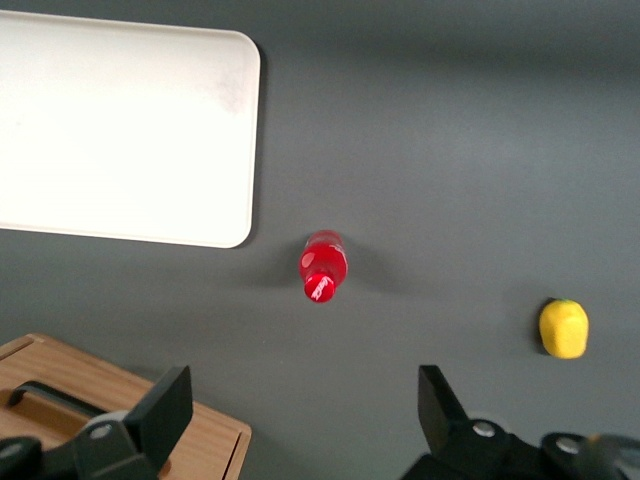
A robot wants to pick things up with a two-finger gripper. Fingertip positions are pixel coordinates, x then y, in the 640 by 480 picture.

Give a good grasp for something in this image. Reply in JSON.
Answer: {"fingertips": [[528, 326], [590, 324]]}

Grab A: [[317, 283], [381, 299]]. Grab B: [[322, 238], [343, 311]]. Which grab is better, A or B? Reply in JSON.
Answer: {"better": "B", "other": "finger_hits_object"}

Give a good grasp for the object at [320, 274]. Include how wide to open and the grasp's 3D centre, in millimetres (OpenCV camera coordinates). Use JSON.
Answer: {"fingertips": [[291, 277], [352, 268]], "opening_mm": 58, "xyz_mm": [-3, 30, 362]}

